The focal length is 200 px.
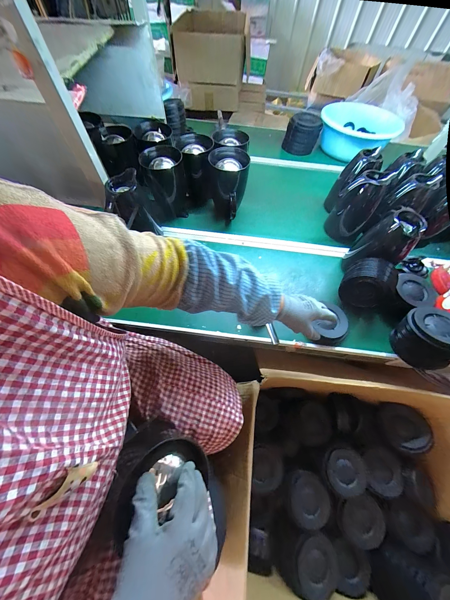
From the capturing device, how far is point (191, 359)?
0.46 meters

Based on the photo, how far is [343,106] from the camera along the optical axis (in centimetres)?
112.0

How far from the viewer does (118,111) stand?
0.90m

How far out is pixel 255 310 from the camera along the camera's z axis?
37.1 centimetres

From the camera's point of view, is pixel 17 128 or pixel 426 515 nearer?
pixel 17 128

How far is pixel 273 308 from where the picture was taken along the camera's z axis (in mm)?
373

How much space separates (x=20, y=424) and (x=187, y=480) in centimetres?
20.5

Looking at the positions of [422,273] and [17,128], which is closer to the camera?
[17,128]

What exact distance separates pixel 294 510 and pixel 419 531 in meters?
0.34

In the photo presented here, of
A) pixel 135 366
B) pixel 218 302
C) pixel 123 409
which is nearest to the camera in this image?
pixel 123 409

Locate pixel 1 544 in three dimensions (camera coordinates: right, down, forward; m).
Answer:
(-0.168, 0.184, 0.151)

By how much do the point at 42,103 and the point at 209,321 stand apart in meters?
0.58

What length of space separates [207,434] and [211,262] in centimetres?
30.8

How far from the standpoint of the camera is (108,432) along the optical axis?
23.4 centimetres

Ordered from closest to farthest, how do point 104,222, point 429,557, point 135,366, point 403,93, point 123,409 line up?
point 104,222, point 123,409, point 135,366, point 429,557, point 403,93

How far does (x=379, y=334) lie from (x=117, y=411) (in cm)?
64.7

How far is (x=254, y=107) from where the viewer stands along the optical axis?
4.793ft

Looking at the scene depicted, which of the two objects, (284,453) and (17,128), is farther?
(284,453)

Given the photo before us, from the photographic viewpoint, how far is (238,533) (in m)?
0.39

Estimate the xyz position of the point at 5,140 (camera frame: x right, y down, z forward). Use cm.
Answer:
(-54.6, -39.7, 49.8)

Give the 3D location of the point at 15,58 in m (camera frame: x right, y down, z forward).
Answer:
(-0.372, -0.429, 0.357)

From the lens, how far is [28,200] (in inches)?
6.56

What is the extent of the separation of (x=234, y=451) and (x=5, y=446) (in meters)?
0.45
